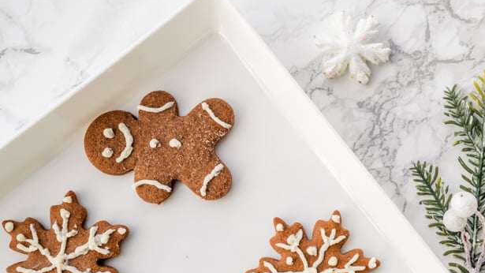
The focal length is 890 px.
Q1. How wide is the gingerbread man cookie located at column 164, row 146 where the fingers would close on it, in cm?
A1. ~6.8 cm.

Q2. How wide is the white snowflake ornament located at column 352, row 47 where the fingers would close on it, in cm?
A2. ~4.8 cm.

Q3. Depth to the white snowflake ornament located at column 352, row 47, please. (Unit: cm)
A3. ~55.3 cm.

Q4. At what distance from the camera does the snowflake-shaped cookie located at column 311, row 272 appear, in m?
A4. ~0.540 m.

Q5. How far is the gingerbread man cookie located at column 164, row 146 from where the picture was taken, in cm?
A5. ~55.0 cm.

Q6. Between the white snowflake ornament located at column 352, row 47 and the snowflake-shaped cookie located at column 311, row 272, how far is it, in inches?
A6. ~5.6 in.

